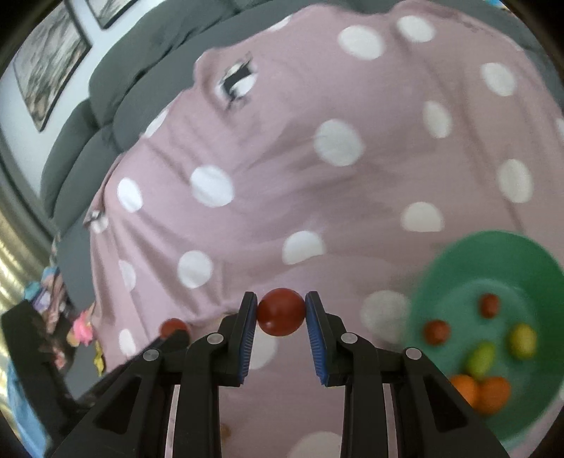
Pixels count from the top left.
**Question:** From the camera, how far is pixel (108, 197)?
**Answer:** 360 mm

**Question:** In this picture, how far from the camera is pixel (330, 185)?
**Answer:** 314 mm

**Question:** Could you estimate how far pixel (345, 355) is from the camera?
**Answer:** 73 mm

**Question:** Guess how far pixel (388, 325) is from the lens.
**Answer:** 206 mm

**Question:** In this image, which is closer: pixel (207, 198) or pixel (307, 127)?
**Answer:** pixel (307, 127)

